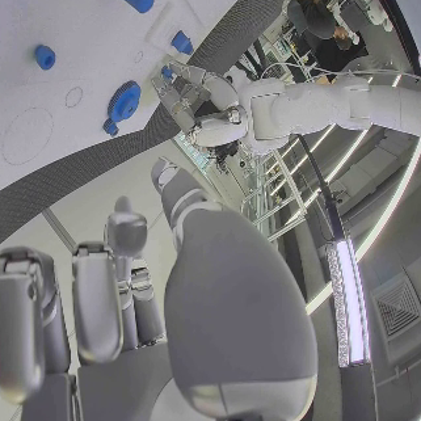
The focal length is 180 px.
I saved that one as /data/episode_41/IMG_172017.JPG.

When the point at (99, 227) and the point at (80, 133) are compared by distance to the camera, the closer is the point at (80, 133).
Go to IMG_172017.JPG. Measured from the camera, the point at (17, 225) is 17 cm away.
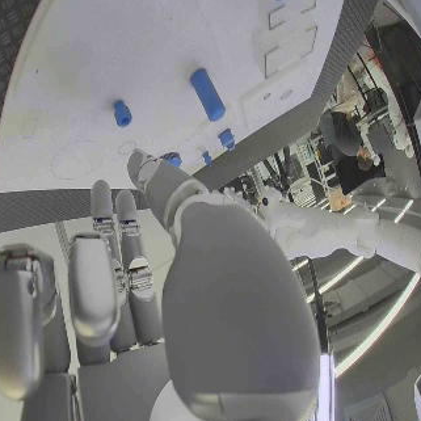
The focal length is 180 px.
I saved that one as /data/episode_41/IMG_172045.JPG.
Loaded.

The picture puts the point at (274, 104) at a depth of 30 cm.
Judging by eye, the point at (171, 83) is 15 cm from the camera.
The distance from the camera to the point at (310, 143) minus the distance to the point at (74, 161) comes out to 294 cm.
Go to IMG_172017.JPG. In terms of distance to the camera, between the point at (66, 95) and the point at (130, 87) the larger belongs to the point at (130, 87).
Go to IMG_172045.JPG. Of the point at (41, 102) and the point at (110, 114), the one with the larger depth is the point at (110, 114).
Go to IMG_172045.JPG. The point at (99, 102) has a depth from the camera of 12 cm.
